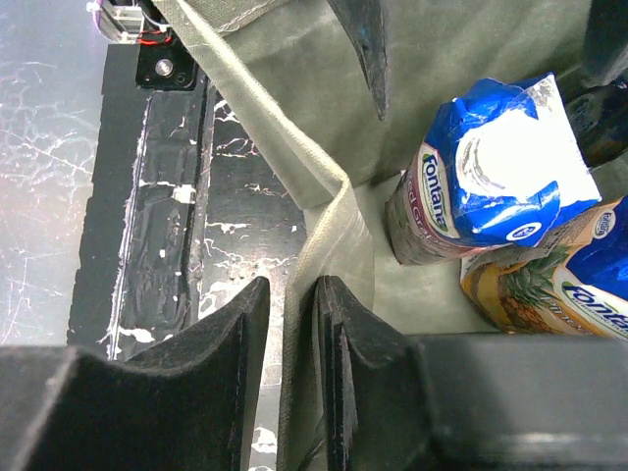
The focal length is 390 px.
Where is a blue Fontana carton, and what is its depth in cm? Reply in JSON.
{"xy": [497, 176], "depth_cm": 16.0}
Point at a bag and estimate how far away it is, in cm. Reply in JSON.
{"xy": [299, 98], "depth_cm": 23.0}
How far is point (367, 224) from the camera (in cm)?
40.3
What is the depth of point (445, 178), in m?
0.196
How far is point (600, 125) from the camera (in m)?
0.203
